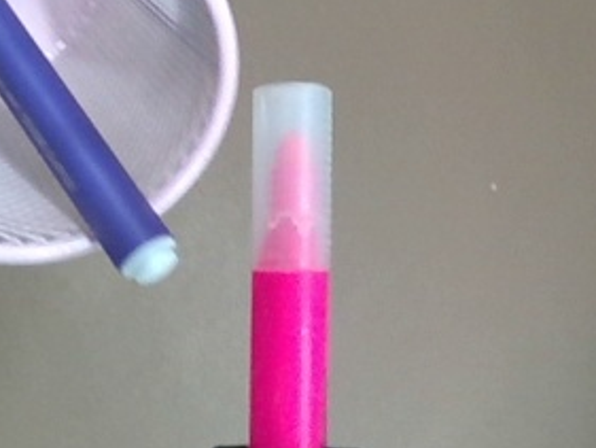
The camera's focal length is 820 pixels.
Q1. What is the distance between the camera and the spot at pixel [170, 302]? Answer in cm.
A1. About 37.3 centimetres

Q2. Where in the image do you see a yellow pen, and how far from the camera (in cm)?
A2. I don't see any yellow pen in this image.

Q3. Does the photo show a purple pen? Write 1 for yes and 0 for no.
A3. 1

